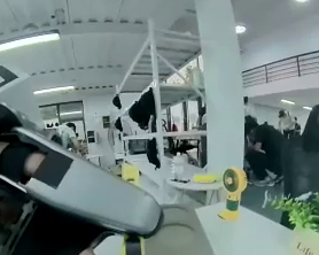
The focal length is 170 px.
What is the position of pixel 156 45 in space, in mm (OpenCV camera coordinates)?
(-19, -792, 1712)

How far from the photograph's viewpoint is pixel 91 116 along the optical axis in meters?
5.631

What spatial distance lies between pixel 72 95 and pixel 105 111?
1.208m

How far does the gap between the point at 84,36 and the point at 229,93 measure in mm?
2426

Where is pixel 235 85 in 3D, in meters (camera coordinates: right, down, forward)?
(0.633, -0.372, 1.476)

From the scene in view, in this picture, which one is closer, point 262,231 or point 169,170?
point 262,231

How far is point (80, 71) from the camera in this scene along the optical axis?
4.395m

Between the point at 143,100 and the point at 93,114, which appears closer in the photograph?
the point at 143,100

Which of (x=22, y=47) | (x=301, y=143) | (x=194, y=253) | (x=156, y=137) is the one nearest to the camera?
(x=194, y=253)

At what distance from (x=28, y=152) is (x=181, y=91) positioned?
1.782 m

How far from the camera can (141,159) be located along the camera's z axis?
2838 millimetres

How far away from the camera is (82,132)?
554.5 centimetres

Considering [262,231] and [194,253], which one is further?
[262,231]

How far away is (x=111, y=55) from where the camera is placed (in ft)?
12.934

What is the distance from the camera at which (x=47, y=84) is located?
4620 millimetres

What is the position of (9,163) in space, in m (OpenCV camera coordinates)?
(-0.103, 0.018, 0.095)

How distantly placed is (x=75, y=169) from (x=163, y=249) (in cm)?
22.4

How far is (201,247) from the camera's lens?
0.230m

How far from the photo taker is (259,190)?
2.058m

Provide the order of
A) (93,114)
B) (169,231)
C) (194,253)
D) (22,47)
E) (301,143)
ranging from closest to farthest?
1. (194,253)
2. (169,231)
3. (301,143)
4. (22,47)
5. (93,114)

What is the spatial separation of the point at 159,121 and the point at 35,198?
1.371 meters

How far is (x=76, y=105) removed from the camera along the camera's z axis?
5523 mm
